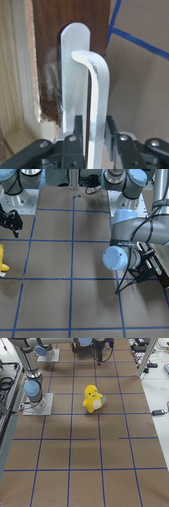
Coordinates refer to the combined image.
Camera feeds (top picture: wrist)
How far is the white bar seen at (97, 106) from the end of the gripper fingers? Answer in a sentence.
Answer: Measured from the fingertips, the white bar seen at (97, 106) is 41 millimeters away.
